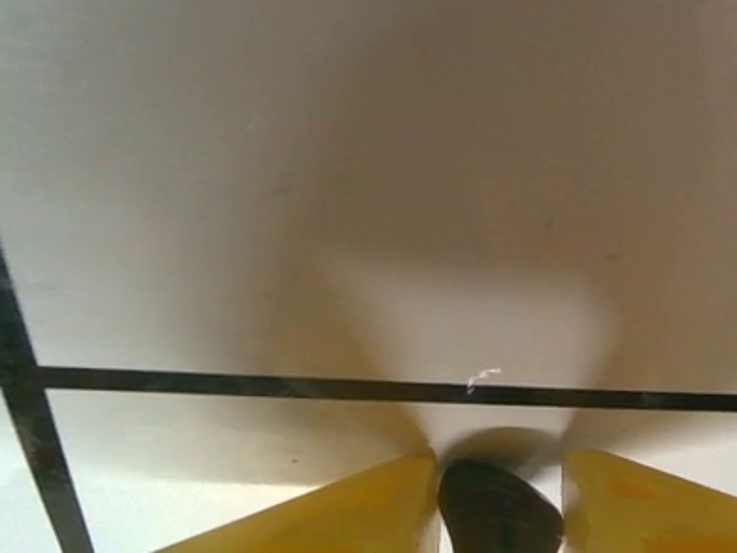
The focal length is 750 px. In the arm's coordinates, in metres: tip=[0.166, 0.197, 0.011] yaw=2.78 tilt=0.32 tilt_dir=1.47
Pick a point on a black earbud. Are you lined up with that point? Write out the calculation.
Black earbud: at (492, 519)
Where the gripper would land: (498, 492)
Gap right in the picture ≈ 0.000 m
Gap up in the picture ≈ 0.001 m
Picture right, in the arm's axes = (cos(yaw), sin(yaw)) = (cos(2.78), sin(2.78)) = (-0.935, 0.354)
Picture up, in the arm's axes = (-sin(yaw), cos(yaw)) = (-0.354, -0.935)
Move = gap right * picture right + gap up * picture up = 0.000 * (-0.935, 0.354) + 0.001 * (-0.354, -0.935) = (0.000, -0.001) m
Target = tip + move = (0.166, 0.197) + (0.000, -0.001) = (0.166, 0.196) m
Distance to move = sqrt(0.000^2 + (-0.001)^2) = 0.001 m
Lined up (within 0.02 m)? 0.001 < 0.02, so yes
